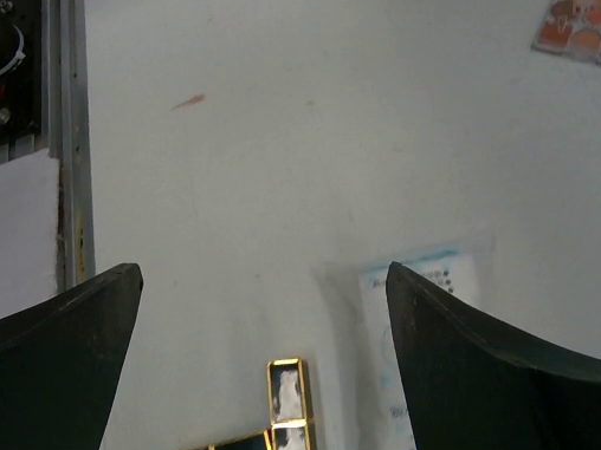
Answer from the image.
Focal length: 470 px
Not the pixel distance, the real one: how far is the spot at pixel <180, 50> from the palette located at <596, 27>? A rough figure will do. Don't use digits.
Thirty-four centimetres.
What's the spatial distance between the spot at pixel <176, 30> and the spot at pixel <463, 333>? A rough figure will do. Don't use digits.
Forty-three centimetres.
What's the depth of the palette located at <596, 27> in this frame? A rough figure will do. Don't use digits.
Thirty-three centimetres.
